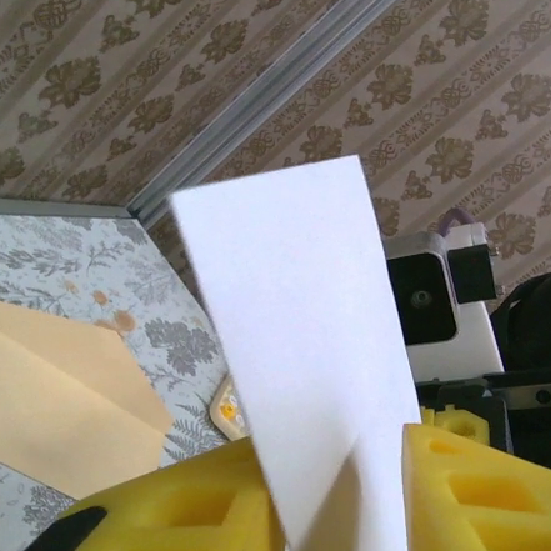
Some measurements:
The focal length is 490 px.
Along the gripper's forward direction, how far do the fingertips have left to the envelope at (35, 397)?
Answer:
It's 0.258 meters.
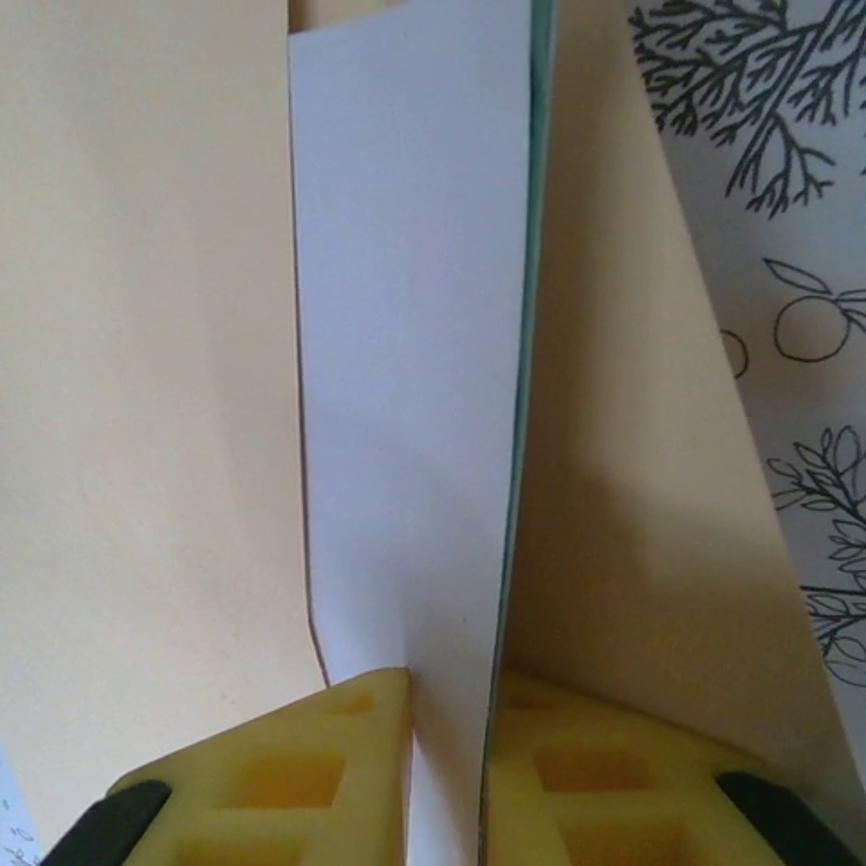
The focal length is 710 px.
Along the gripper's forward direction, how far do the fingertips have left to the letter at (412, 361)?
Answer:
It's 0.005 meters.
